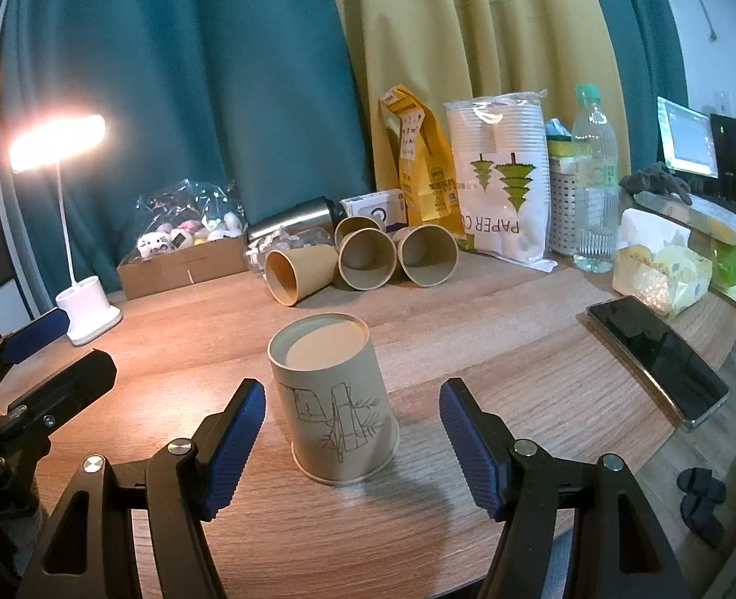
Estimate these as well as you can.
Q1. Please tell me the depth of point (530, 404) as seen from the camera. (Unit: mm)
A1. 197 millimetres.

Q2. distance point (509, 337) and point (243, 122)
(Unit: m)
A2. 0.528 metres.

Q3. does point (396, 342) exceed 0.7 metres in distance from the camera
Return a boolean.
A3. False

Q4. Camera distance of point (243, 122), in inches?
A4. 18.7 inches.

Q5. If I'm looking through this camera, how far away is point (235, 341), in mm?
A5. 328 millimetres.

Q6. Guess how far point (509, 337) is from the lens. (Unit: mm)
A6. 268 millimetres.

